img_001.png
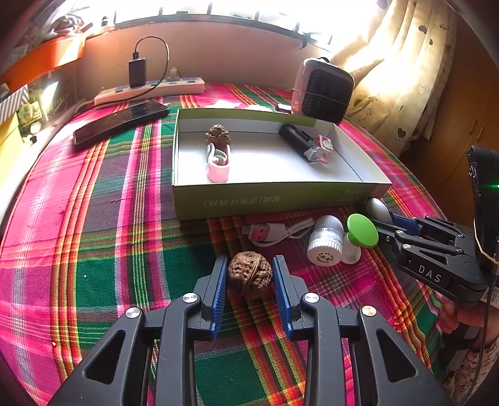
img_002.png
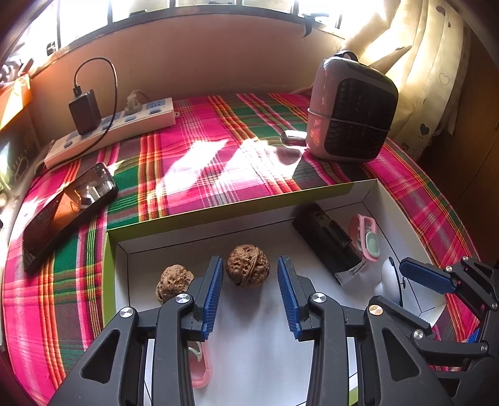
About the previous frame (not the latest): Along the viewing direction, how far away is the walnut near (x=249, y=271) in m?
It's 0.104 m away.
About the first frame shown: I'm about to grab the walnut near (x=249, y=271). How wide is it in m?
Best guess: 0.027 m.
